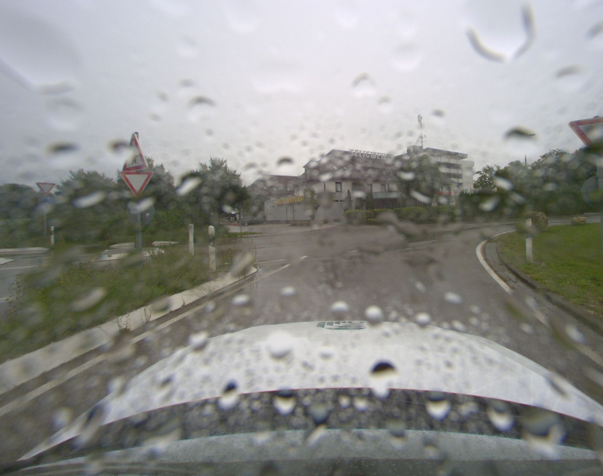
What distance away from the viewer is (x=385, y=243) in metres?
12.2

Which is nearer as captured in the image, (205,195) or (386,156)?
(205,195)

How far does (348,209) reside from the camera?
35748mm

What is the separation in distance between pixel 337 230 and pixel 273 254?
13167 mm

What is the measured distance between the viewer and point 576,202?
28.8m

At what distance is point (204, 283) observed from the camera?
20.3 feet

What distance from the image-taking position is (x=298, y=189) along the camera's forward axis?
1858 inches

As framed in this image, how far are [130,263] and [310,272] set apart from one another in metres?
7.90

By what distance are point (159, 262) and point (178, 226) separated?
0.92m

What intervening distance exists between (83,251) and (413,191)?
29653 mm

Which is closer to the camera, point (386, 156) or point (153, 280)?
point (153, 280)

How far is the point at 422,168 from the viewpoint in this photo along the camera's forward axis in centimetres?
2957

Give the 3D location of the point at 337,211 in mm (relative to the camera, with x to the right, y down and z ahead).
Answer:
(4957, -3503, 38743)

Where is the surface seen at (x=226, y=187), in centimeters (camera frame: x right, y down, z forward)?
(-571, -399, 2350)

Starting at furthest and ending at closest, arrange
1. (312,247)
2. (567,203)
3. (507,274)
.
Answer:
(567,203) → (312,247) → (507,274)

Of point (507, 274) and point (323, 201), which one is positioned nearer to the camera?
point (507, 274)

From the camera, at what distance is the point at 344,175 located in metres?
44.8

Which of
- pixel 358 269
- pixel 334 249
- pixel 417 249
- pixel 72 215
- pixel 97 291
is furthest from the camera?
pixel 72 215

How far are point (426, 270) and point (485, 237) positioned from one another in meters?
7.31

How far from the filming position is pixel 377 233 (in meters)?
17.0

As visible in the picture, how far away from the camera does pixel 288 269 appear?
8.13 m

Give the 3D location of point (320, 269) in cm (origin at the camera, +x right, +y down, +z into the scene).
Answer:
(54, 80, 775)

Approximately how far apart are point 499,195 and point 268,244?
1010 inches
